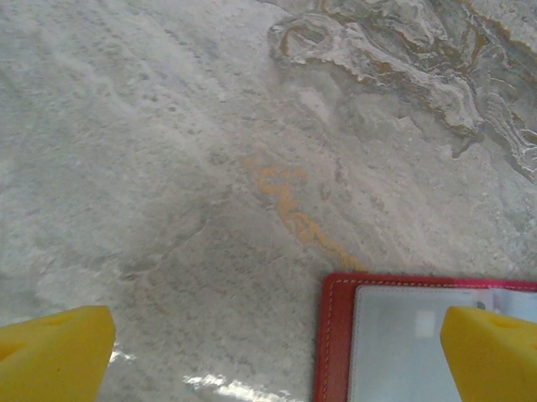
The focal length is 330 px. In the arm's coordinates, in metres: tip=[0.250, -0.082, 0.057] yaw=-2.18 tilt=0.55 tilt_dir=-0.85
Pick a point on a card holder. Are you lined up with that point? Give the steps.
Card holder: pixel (337, 335)
Where the gripper would land: (262, 294)
Offset right in the image ≈ 0.032 m
Offset up in the image ≈ -0.018 m
Image right, in the arm's axes = (cos(yaw), sin(yaw)) = (cos(-2.18), sin(-2.18)) = (-0.572, -0.820)
Image up, in the arm's axes = (-sin(yaw), cos(yaw)) = (0.820, -0.572)
Move = offset right × image right + offset up × image up = 0.032 × (-0.572, -0.820) + (-0.018) × (0.820, -0.572) = (-0.033, -0.016) m
New position = tip + move = (0.250, -0.082) + (-0.033, -0.016) = (0.217, -0.098) m
Length of the move = √((-0.033)² + (-0.016)²) = 0.037 m
Lined up (within 0.02 m)? 0.037 ≥ 0.02, so no
